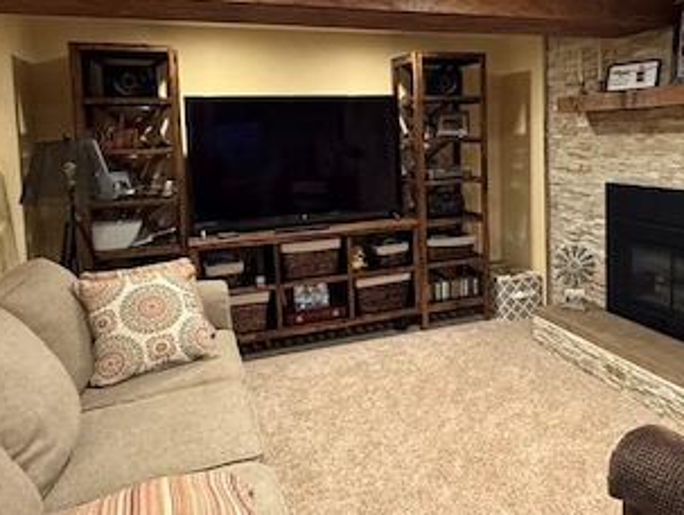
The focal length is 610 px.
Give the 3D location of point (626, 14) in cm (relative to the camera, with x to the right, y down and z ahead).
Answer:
(151, -128, 292)

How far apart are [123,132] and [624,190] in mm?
3022

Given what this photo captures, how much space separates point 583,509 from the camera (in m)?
2.25

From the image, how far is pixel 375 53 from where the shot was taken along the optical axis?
432cm

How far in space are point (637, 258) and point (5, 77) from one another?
11.8 feet

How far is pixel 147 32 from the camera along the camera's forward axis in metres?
3.97

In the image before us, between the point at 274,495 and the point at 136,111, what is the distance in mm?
2869

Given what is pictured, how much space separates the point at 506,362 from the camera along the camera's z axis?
3.58 meters

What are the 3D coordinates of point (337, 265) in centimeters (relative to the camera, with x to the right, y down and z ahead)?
(0, 3, 414)

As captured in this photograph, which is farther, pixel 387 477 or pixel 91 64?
pixel 91 64

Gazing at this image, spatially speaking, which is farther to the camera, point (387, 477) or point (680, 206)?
point (680, 206)

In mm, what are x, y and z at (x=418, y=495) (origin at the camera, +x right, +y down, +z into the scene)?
(314, 885, 2444)

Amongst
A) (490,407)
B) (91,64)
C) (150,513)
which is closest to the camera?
(150,513)

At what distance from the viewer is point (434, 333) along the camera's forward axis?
415cm

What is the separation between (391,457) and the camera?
8.91 ft

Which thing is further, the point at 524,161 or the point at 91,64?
the point at 524,161

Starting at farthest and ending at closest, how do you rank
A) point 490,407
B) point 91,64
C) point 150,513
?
point 91,64
point 490,407
point 150,513

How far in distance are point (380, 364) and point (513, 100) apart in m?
2.26

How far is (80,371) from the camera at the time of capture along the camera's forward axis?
2.46 m

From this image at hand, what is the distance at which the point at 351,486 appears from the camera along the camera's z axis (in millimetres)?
2551

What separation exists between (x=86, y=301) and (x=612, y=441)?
228cm

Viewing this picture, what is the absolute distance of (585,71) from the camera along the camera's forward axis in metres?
3.65

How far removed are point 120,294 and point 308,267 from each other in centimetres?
157
